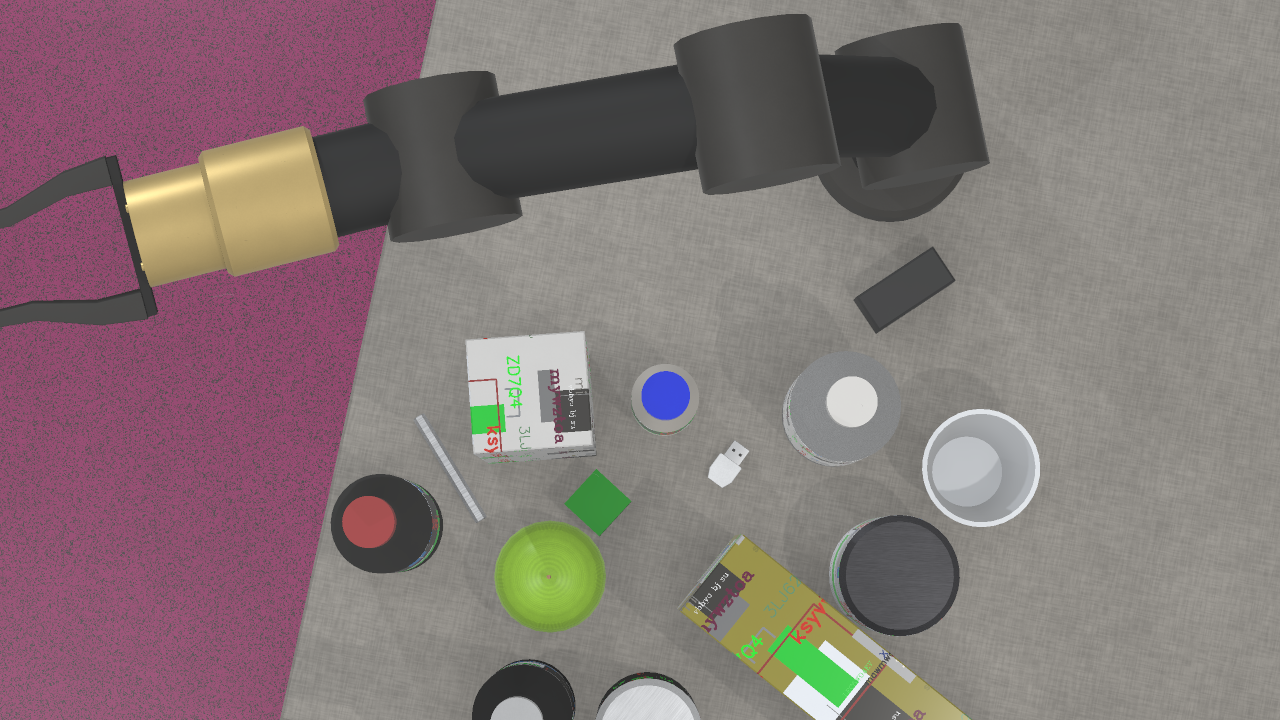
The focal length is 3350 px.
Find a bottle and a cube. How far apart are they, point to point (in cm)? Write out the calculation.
Bottle: at (841, 409), depth ≈ 197.4 cm
Cube: at (597, 502), depth ≈ 212.6 cm
Gap in the image plane ≈ 15.8 cm
Depth gap = 212.6 − 197.4 = 15.2 cm
Total distance = √(gap in the image plane² + depth gap²) = √(15.8² + 15.2²) = 21.9 cm
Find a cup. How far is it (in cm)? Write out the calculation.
Position in the image: (981, 468)
Edges: (981, 409), (981, 526)
Size in pixels = 526 − 409 = 117 px
Real size ≈ 7.3 cm
Depth = focal length × real size ÷ size in pixels = 3350 × 7.3 ÷ 117 = 209.0 cm
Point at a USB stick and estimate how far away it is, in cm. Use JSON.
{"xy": [727, 465], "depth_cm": 215.1}
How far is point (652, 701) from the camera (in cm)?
202.7
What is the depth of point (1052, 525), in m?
2.156
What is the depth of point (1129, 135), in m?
2.171
